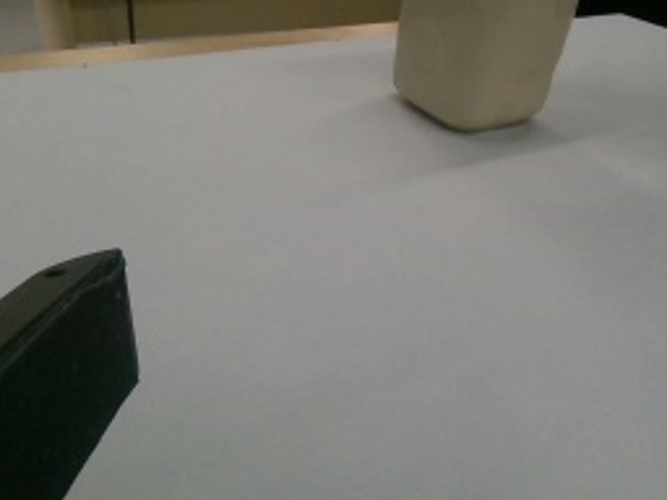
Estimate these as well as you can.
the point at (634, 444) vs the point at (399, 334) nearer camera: The point at (634, 444).
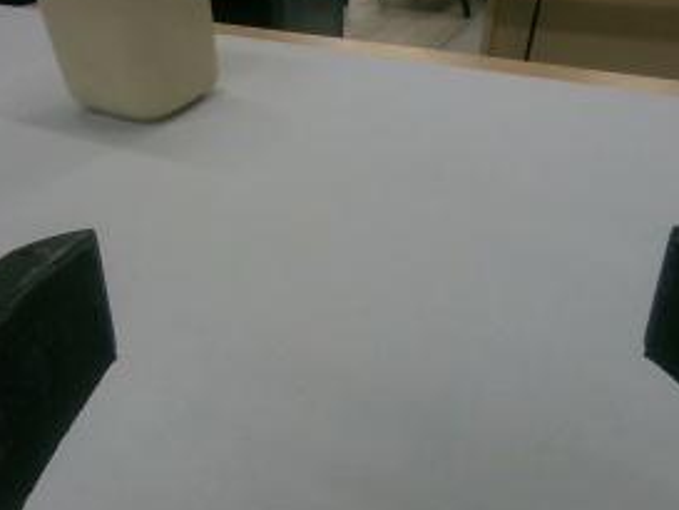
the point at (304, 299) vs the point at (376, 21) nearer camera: The point at (304, 299).
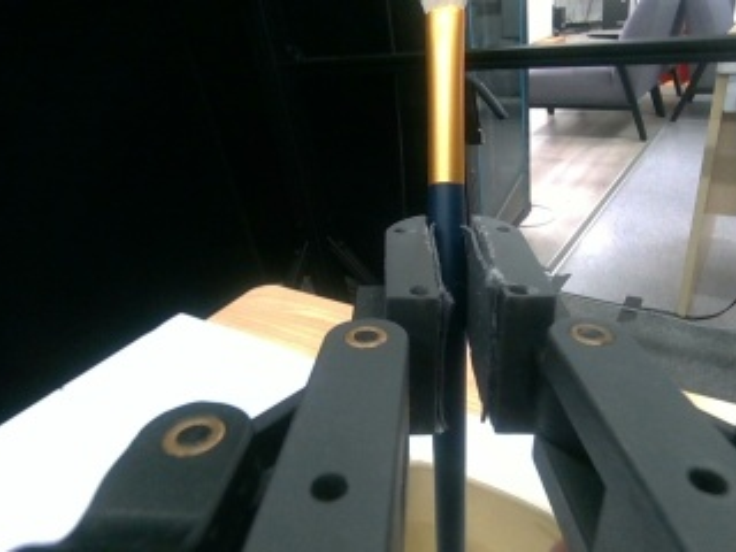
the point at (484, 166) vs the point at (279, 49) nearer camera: The point at (279, 49).
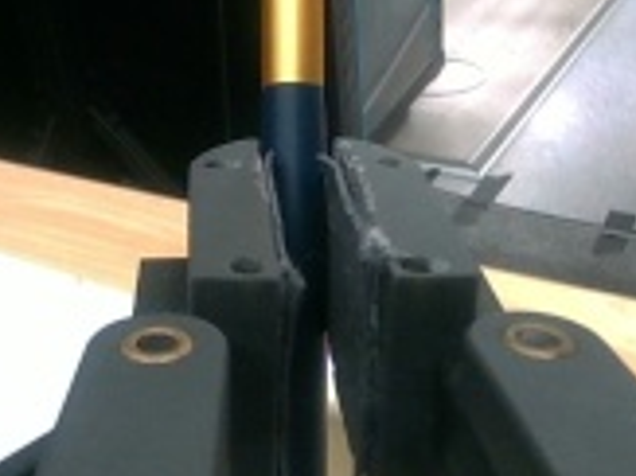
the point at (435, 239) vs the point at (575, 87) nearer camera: The point at (435, 239).
